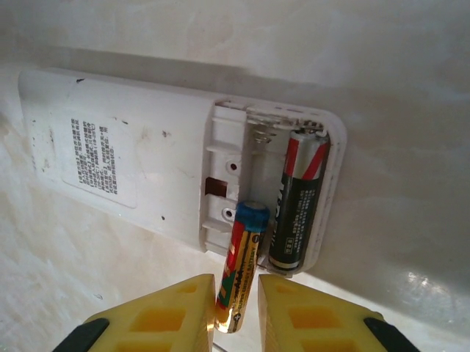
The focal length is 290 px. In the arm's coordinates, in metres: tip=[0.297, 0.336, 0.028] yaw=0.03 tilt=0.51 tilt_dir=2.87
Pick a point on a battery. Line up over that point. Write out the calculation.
Battery: pixel (252, 216)
Going straight down, the gripper lands at: (237, 288)
Gap right in the image ≈ 0.005 m
Gap up in the image ≈ 0.026 m
Image right, in the arm's axes = (cos(yaw), sin(yaw)) = (cos(0.03), sin(0.03)) = (1.000, 0.030)
Image up, in the arm's axes = (-sin(yaw), cos(yaw)) = (-0.030, 1.000)
Move = gap right * image right + gap up * image up = 0.005 * (1.000, 0.030) + 0.026 * (-0.030, 1.000) = (0.004, 0.026) m
Target = tip + move = (0.297, 0.336) + (0.004, 0.026) = (0.301, 0.362) m
Distance to move = sqrt(0.004^2 + 0.026^2) = 0.026 m
Lined up already (within 0.02 m)? 0.026 >= 0.02, so no
